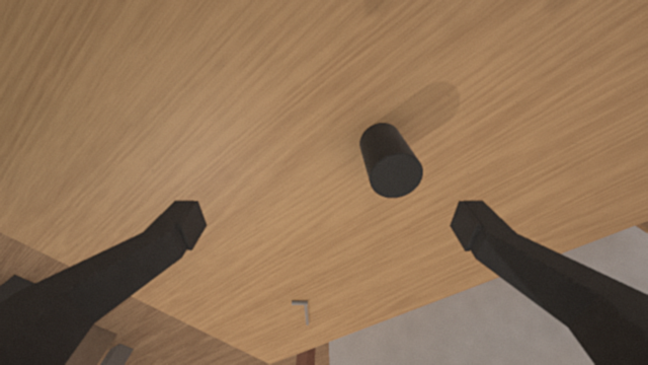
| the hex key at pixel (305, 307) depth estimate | 0.390m |
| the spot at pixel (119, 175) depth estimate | 0.266m |
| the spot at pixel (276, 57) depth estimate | 0.202m |
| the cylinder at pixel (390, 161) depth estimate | 0.178m |
